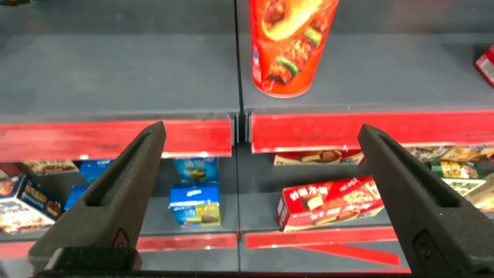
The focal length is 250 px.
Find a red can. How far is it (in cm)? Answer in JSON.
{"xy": [289, 42], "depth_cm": 20.2}
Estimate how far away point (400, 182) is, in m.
0.09
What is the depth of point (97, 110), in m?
0.24
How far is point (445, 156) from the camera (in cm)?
51.1
